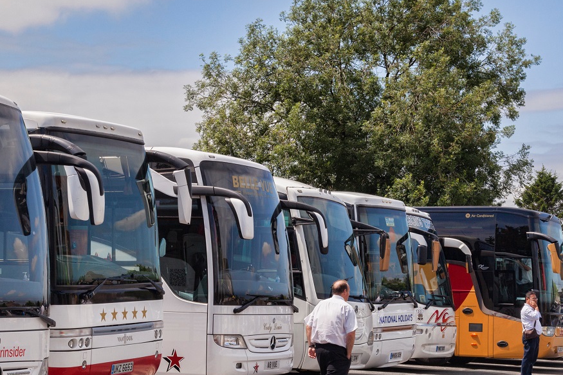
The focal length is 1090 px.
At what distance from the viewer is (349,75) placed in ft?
138

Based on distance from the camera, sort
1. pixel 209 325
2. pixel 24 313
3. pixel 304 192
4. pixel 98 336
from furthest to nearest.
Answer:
1. pixel 304 192
2. pixel 209 325
3. pixel 98 336
4. pixel 24 313

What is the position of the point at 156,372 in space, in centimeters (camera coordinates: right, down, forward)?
(-156, 231, 1349)

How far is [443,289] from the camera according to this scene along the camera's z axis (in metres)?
22.7

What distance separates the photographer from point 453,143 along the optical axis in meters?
38.7

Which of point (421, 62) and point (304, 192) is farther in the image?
point (421, 62)

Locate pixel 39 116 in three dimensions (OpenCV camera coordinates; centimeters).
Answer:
(-262, -77, 1169)

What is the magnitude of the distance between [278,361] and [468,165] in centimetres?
2612

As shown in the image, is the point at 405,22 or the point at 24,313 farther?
the point at 405,22

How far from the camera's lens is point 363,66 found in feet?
140

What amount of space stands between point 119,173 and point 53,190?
3.67 ft

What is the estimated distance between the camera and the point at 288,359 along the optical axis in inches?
589

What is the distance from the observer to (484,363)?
27.9 metres

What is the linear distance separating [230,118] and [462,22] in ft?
33.2

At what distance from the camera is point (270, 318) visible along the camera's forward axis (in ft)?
48.2

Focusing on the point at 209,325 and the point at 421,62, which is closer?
the point at 209,325

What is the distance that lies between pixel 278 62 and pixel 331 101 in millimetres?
3001

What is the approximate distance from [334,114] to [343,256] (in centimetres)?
2368

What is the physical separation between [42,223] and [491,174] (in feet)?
109

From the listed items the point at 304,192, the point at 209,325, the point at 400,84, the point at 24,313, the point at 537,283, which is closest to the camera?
the point at 24,313

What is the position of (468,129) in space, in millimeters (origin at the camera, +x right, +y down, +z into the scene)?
(6575, -2037, 38654)

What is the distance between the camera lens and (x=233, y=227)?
14399 mm

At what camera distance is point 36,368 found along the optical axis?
9.68 m
